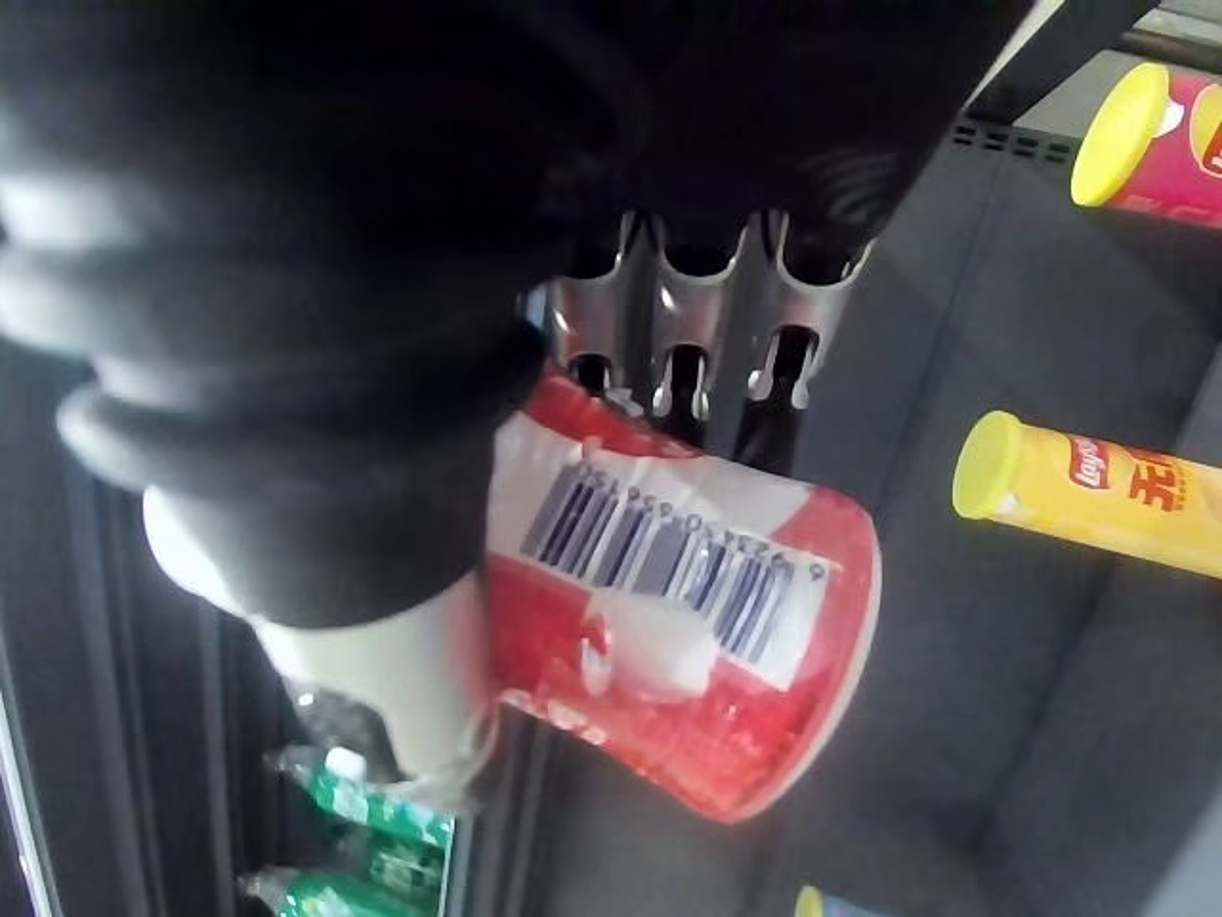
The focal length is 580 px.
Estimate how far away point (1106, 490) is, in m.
0.316
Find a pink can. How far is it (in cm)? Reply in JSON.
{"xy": [1152, 148], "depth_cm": 28.8}
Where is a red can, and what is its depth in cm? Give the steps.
Position in the image: (684, 597)
Edge pixels: (599, 745), (719, 460)
Apparent size = √((719 - 599)² + (745 - 460)²) = 309 px
Physical size ≈ 5.1 cm
Distance from the camera = focal length · physical size / apparent size = 580 · 5.1 / 309 = 9.6 cm
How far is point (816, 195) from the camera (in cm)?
8.0
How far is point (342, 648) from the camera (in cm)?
6.7
